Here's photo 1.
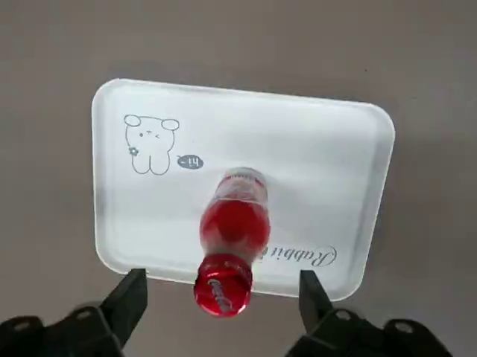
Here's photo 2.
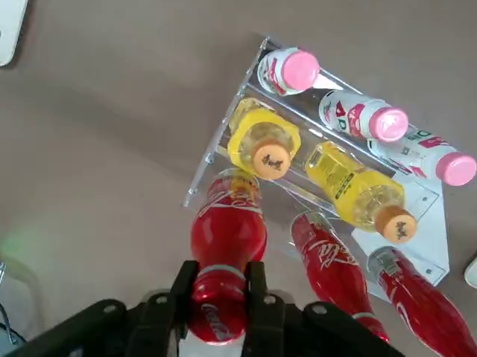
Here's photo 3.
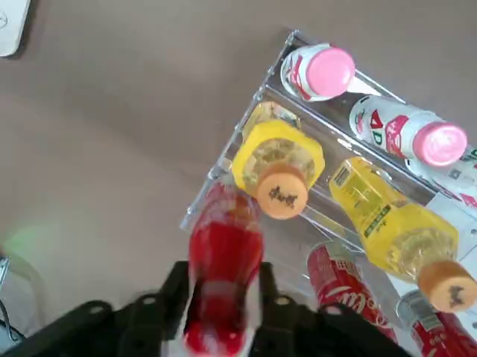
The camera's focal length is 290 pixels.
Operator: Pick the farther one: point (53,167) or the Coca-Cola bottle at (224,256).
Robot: Of point (53,167) and the Coca-Cola bottle at (224,256), the more remote from the camera is point (53,167).
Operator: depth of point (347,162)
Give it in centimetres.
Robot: The depth of point (347,162) is 35.6 cm.
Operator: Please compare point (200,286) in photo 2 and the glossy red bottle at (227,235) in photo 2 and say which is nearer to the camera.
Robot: Weighing point (200,286) in photo 2 against the glossy red bottle at (227,235) in photo 2 for camera distance, the nearer is point (200,286) in photo 2.
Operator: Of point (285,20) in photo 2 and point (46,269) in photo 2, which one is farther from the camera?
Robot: Seen from the camera, of point (46,269) in photo 2 and point (285,20) in photo 2 the further one is point (46,269) in photo 2.
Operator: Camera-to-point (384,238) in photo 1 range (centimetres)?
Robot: Point (384,238) in photo 1 is at a depth of 31.8 cm.
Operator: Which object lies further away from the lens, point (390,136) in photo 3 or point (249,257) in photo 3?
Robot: Depth comparison of point (390,136) in photo 3 and point (249,257) in photo 3: the farther is point (390,136) in photo 3.
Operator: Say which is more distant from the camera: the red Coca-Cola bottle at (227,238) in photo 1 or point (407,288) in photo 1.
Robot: Looking at the red Coca-Cola bottle at (227,238) in photo 1 and point (407,288) in photo 1, the one further back is point (407,288) in photo 1.
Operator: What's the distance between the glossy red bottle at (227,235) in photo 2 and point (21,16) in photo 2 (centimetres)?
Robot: The actual distance between the glossy red bottle at (227,235) in photo 2 and point (21,16) in photo 2 is close to 53.3 cm.
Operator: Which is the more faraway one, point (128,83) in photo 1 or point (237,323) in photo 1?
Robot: Given point (128,83) in photo 1 and point (237,323) in photo 1, the farther one from the lens is point (237,323) in photo 1.
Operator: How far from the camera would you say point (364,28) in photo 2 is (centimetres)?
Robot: Relative to the camera, point (364,28) in photo 2 sits at a depth of 46.5 cm.
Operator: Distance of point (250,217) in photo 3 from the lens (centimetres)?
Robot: From where the picture was taken, point (250,217) in photo 3 is about 17.9 cm away.
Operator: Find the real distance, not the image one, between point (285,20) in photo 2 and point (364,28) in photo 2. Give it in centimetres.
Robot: Going straight from point (285,20) in photo 2 to point (364,28) in photo 2 covers 13.1 cm.
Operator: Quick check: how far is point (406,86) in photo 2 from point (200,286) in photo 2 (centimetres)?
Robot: distance from point (406,86) in photo 2 to point (200,286) in photo 2 is roughly 52.7 cm
